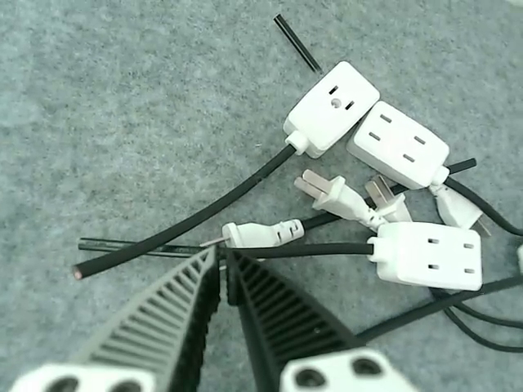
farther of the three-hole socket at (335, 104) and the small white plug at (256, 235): three-hole socket
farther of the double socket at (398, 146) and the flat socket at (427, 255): double socket
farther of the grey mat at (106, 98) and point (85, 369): grey mat at (106, 98)
